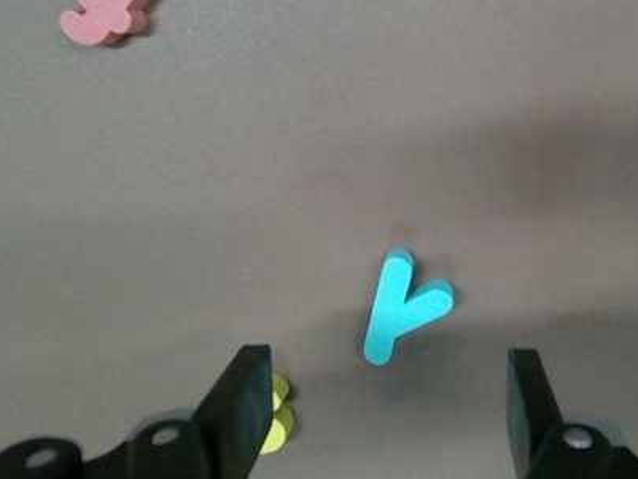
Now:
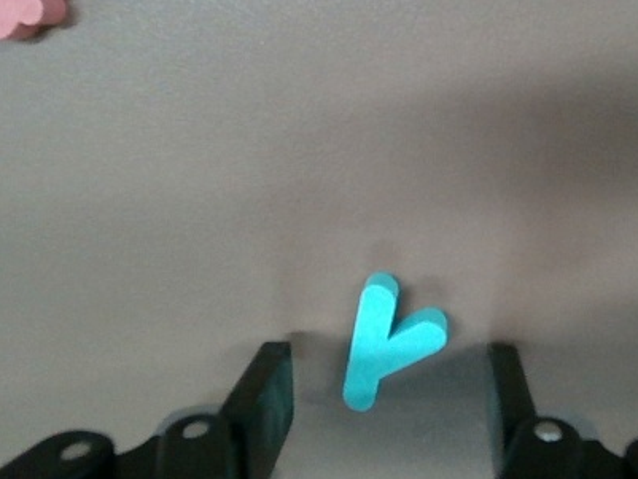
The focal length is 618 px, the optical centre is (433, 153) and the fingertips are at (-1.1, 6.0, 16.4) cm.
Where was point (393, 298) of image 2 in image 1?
[410, 269]
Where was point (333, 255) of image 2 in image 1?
[359, 233]
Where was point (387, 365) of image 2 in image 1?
[402, 325]
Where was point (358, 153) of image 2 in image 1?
[384, 148]
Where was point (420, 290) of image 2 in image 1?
[432, 264]
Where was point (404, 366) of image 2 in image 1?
[417, 326]
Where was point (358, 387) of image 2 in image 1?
[377, 344]
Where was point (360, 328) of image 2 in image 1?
[381, 294]
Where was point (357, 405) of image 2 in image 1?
[375, 359]
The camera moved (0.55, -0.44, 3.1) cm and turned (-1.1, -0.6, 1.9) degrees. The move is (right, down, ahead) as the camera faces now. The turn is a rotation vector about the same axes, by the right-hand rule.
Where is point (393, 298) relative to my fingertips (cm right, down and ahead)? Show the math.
Same point in image 1: (410, 269)
Lens distortion: small
With the camera's turn undone = (410, 269) rotated by (1.1, 0.6, -1.9) degrees = (420, 257)
Shift in y = 257 - 298 = -41 px
Pixels from centre = 257 - 153 = 104 px
Depth = (focal length * move down - pixels from centre * move ahead) / shift = (618 * (-0.44) - 104 * 3.1) / (-41) = (-271.92 - 322.4) / (-41) = -594.32 / (-41) = 14.5 cm
Right of the camera = (x - centre x) * depth / focal length = (393 - 433) * 14.5 / 618 = -0.9 cm
Down from the camera = (y - centre y) * depth / focal length = (298 - 153) * 14.5 / 618 = 3.4 cm
Offset = (right, down, depth) - fingertips = (-0.9, 3.4, 14.5) - (-1.1, 6.0, 16.4) = (0.2, -2.6, -1.9) cm
Is that point where the fingertips would close? no
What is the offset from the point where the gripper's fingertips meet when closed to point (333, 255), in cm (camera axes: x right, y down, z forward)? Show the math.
Same point in image 1: (359, 233)
Lens distortion: small
With the camera's turn undone = (359, 233) rotated by (1.1, 0.6, -1.9) degrees = (368, 223)
Shift in x = 368 - 333 = 35 px
Pixels from centre = 368 - 433 = -65 px
Depth = (focal length * move right - pixels from centre * move ahead) / shift = (618 * 0.55 - (-65) * 3.1) / 35 = (339.9 - (-201.5)) / 35 = 541.4 / 35 = 15.5 cm
Right of the camera = (x - centre x) * depth / focal length = (333 - 433) * 15.5 / 618 = -2.5 cm
Down from the camera = (y - centre y) * depth / focal length = (255 - 153) * 15.5 / 618 = 2.6 cm
Offset = (right, down, depth) - fingertips = (-2.5, 2.6, 15.5) - (-1.1, 6.0, 16.4) = (-1.4, -3.4, -0.9) cm
Is that point where the fingertips would close? no
